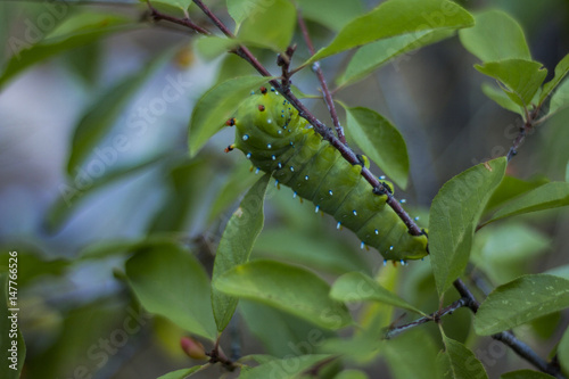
Of the thin brown branch seen at (x=321, y=79) and the surface at (x=122, y=320), the one farther from the camera is the surface at (x=122, y=320).
The z-distance from the camera to the green leaf seen at (x=237, y=246) is 0.28 metres.
Measured from the camera, the closer of the surface at (x=33, y=52) and the surface at (x=497, y=311) is the surface at (x=497, y=311).
